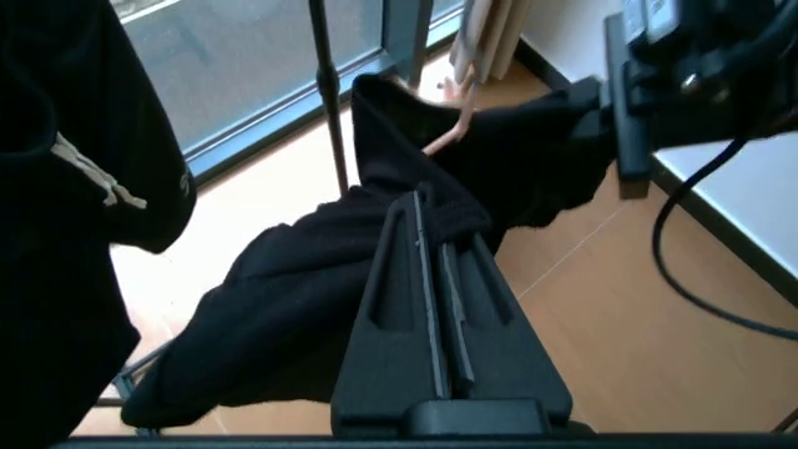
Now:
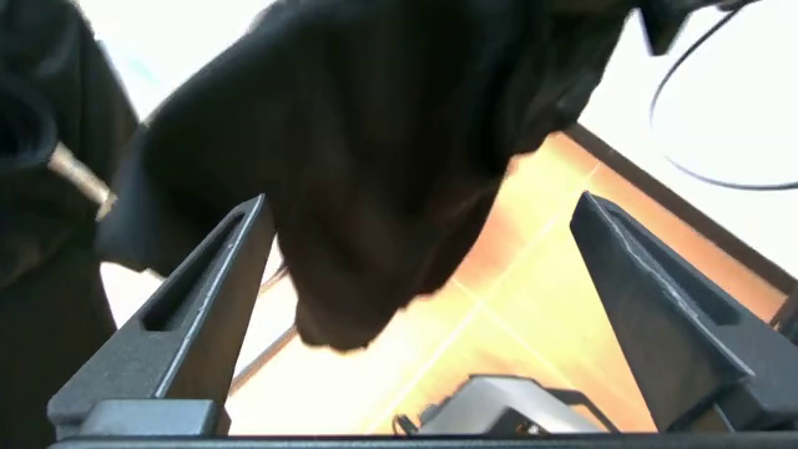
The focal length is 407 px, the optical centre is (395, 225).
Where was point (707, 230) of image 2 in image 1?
[764, 267]
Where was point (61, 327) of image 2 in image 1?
[59, 307]
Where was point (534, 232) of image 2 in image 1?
[566, 249]
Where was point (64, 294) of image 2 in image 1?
[63, 277]
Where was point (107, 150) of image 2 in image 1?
[121, 141]
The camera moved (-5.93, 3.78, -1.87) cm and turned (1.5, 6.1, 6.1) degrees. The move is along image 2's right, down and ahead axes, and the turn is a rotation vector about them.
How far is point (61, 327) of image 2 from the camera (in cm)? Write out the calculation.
Same point in image 1: (59, 307)
Lens distortion: small
With the camera's turn undone = (59, 307) rotated by (-1.5, -6.1, -6.1) degrees = (-11, 369)
Parallax in x = -11 - 61 = -72 px
Pixels from centre = -11 - 395 = -406 px
Depth = (focal length * move right - pixels from centre * move ahead) / parallax = (407 * (-5.93) - (-406) * (-1.87)) / (-72) = (-2413.51 - 759.22) / (-72) = -3172.73 / (-72) = 44.1 cm
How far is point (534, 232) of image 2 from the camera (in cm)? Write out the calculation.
Same point in image 1: (566, 249)
Lens distortion: small
With the camera's turn undone = (566, 249) rotated by (-1.5, -6.1, -6.1) degrees = (519, 243)
Parallax in x = 519 - 534 = -15 px
Pixels from centre = 519 - 395 = 124 px
Depth = (focal length * move right - pixels from centre * move ahead) / parallax = (407 * (-5.93) - 124 * (-1.87)) / (-15) = (-2413.51 - (-231.88)) / (-15) = -2181.63 / (-15) = 145.4 cm
